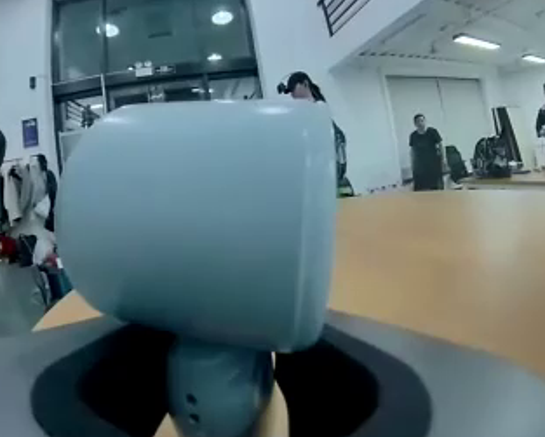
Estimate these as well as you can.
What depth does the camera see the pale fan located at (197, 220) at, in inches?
2.7 in.

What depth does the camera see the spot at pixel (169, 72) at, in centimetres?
305.0 cm.

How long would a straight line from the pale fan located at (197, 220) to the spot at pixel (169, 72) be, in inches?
150.9 in.

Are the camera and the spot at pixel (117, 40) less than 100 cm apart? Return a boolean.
False

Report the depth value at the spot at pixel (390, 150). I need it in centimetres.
376.6 cm.

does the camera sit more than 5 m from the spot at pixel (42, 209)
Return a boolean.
False

